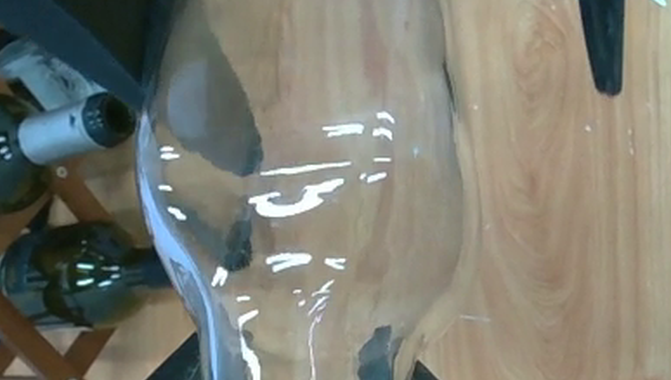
Input: Tell me which of the spot at pixel (6, 179) and the spot at pixel (300, 186) is more distant from the lens.
Output: The spot at pixel (6, 179).
Input: Ranking the spot at pixel (4, 141) and the spot at pixel (399, 209) by distance from the camera, which comes out farther?
Output: The spot at pixel (4, 141).
Input: In this picture, how far from the camera is the spot at pixel (595, 288) in mm?
Output: Approx. 400 mm.
Input: What's the camera depth reading for the spot at pixel (240, 233) in mm?
Output: Approx. 102 mm.
Input: Need depth of the spot at pixel (651, 169) from the camera. In mm, please.
Output: Approx. 390 mm.
